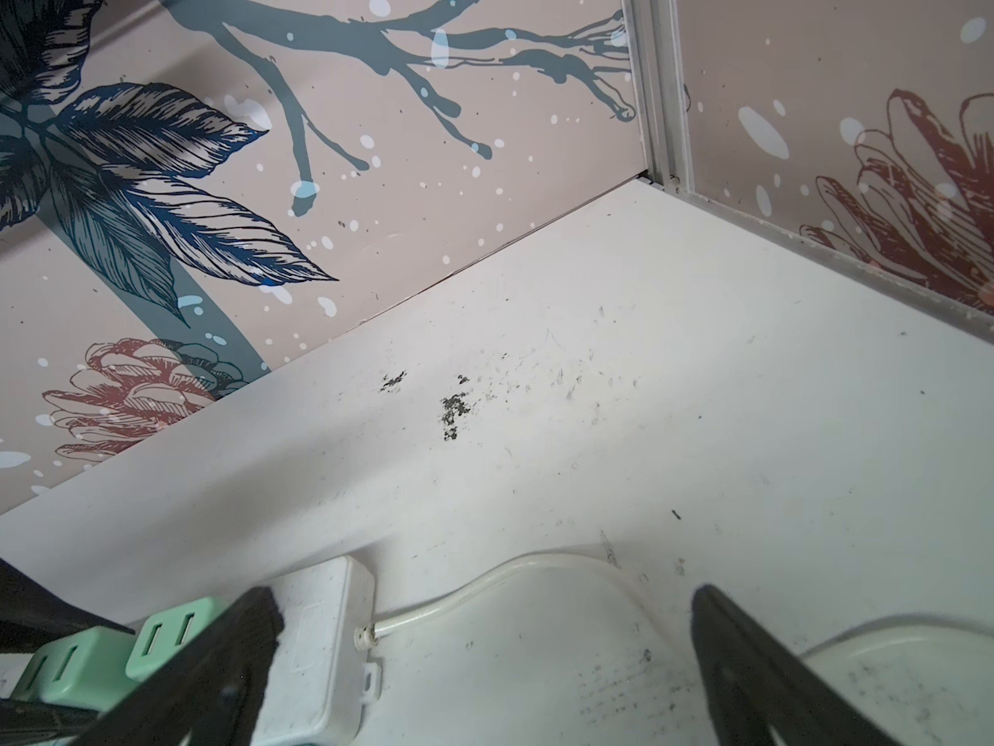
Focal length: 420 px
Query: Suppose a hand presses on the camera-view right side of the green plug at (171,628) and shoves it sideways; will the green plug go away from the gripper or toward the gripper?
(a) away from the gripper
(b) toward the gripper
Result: a
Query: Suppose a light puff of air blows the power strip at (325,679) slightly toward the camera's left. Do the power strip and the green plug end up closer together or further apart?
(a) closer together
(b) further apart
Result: a
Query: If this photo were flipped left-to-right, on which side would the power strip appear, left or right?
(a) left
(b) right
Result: b
